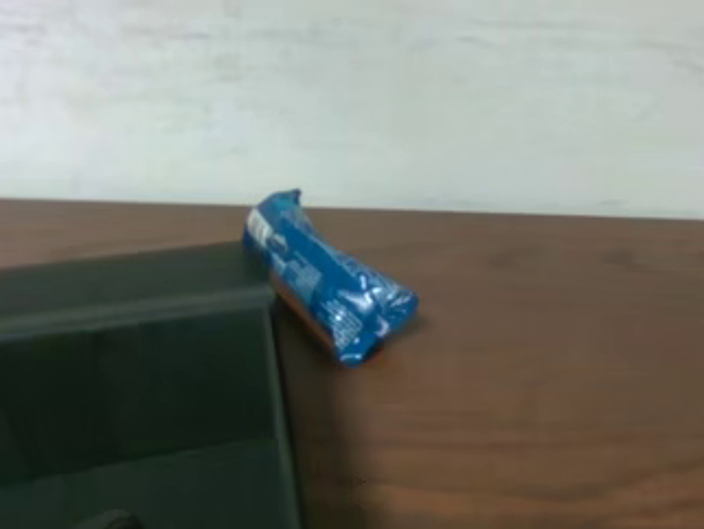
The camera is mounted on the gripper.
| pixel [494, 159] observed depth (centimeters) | 59.0 |
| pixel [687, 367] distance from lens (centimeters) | 39.3 |
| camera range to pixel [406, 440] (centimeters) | 36.1 |
